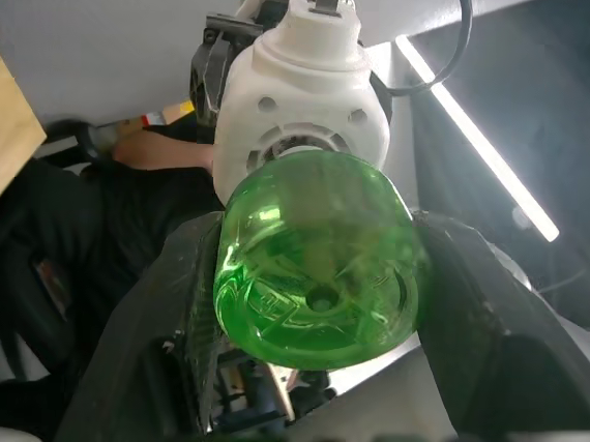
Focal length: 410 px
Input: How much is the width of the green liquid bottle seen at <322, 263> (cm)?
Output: 3.9
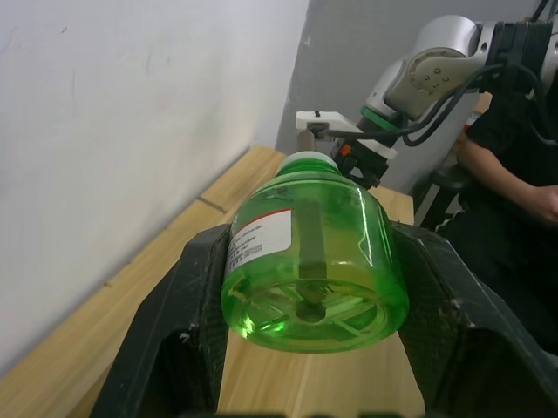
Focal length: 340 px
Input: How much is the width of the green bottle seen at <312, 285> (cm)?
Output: 3.8
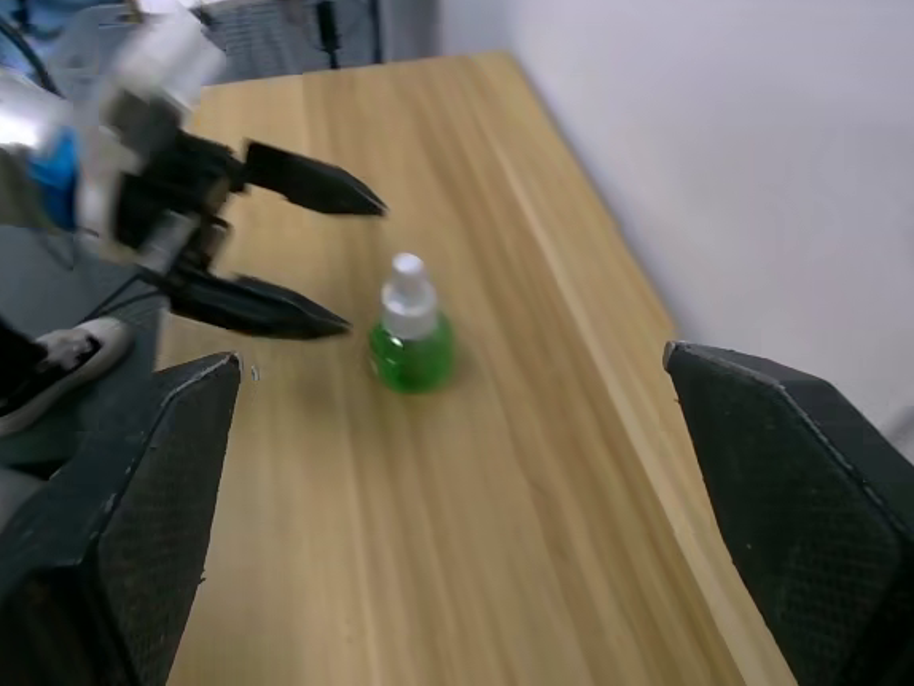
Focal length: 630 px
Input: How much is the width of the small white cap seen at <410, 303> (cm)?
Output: 2.6
